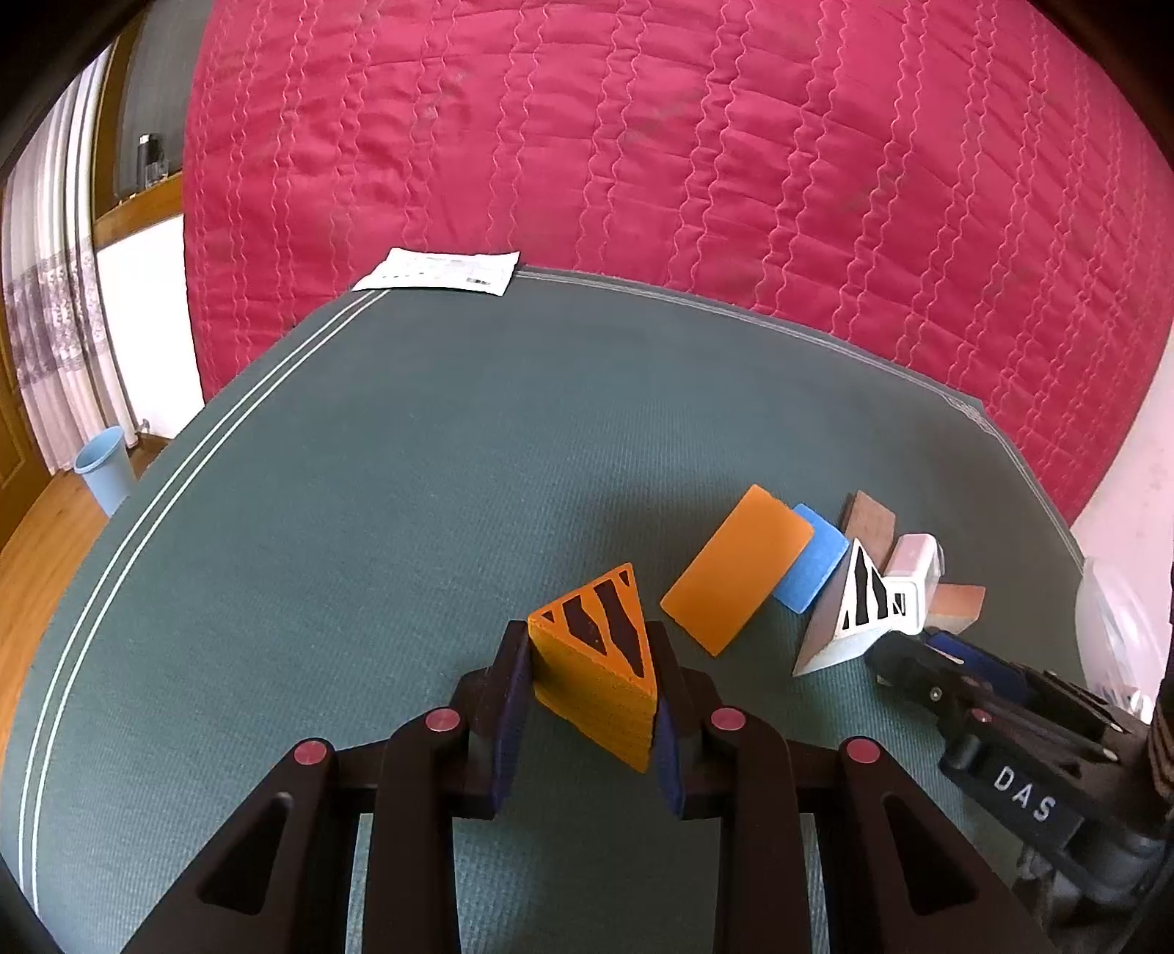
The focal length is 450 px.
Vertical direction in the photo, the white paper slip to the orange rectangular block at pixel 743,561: down.
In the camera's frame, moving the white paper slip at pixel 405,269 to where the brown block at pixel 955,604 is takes 14 inches right, 11 inches down and 8 inches back.
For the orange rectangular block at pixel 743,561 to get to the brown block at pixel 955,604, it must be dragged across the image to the right.
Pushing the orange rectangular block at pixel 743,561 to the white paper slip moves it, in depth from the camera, farther
